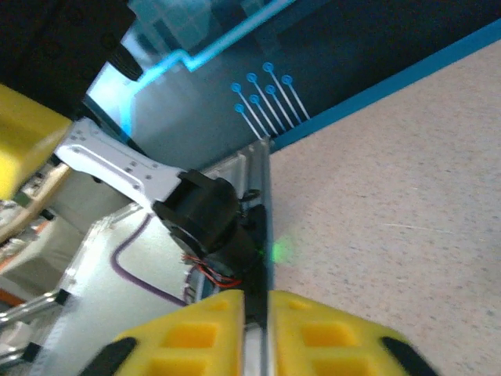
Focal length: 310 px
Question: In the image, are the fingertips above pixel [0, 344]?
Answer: Yes.

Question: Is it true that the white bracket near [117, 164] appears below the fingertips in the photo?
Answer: No.

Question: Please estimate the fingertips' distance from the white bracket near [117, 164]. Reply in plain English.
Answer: Distance from the claw tips to the white bracket near [117, 164] is estimated at 12.2 in.

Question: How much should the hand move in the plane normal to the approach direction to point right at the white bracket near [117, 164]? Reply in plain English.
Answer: In the gripper's frame, pointing the fingers straight at the white bracket near [117, 164] calls for a shift of 6.2 in left and 2.2 in down.

